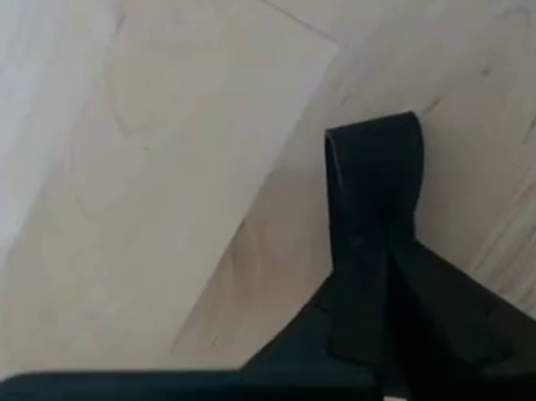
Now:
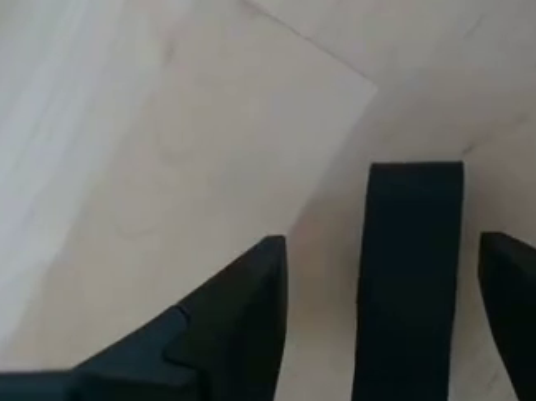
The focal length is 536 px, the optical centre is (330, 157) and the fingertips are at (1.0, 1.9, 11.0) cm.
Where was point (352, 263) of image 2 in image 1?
[319, 232]
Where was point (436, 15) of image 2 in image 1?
out of view
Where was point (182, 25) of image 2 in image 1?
out of view
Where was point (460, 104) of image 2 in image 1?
[423, 59]
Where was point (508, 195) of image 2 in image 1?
[473, 151]
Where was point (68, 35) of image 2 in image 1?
[14, 5]
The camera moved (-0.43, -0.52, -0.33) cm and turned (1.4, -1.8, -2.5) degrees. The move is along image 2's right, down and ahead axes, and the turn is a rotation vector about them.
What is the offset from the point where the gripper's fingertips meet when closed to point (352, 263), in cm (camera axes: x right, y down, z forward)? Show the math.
In image 1: (319, 232)
Lens distortion: small
With the camera's turn undone = (319, 232) rotated by (-1.4, 1.8, 2.5) degrees = (332, 245)
Shift in x = 332 − 352 = -20 px
Pixels from centre = 332 − 330 = 2 px
Depth = (focal length × move right − pixels from centre × move ahead) / shift = (536 × (-0.43) − 2 × (-0.33)) / (-20) = (-230.48 − (-0.66)) / (-20) = -229.82 / (-20) = 11.5 cm
Right of the camera = (x − centre x) × depth / focal length = (352 − 330) × 11.5 / 536 = 0.5 cm
Down from the camera = (y − centre y) × depth / focal length = (263 − 157) × 11.5 / 536 = 2.3 cm
From the fingertips = (right, down, depth) − fingertips = (0.5, 2.3, 11.5) − (1.0, 1.9, 11.0) = (-0.5, 0.4, 0.5) cm
Would closing now pinch that exact spot? yes
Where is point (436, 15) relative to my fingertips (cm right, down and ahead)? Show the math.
In image 1: out of view, so can't triangulate
Estimated depth ≈ 11.3 cm
Right of the camera = (x − centre x) × depth / focal length = (436 − 330) × 11.3 / 536 = 2.2 cm
Down from the camera = (y − centre y) × depth / focal length = (15 − 157) × 11.3 / 536 = -3.0 cm
From the fingertips = (right, down, depth) − fingertips = (2.2, -3.0, 11.3) − (1.0, 1.9, 11.0) = (1.2, -4.9, 0.3) cm
Would closing now pinch that exact spot? no
